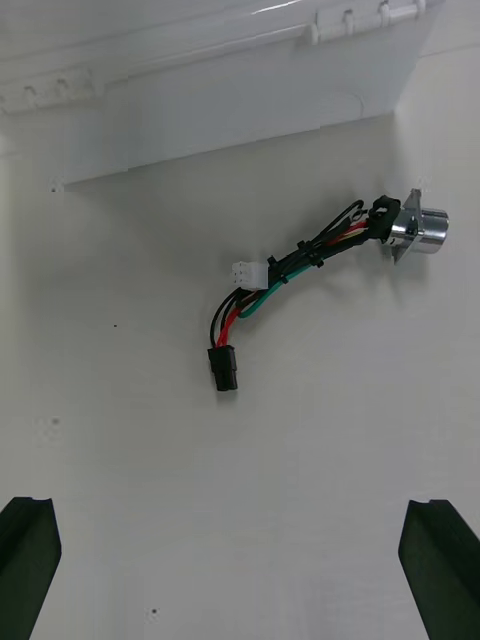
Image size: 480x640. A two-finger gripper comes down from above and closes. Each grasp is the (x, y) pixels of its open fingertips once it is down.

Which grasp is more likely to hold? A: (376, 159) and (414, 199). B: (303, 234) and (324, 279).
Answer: B

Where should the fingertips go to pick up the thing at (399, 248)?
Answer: [[273, 239], [313, 292]]

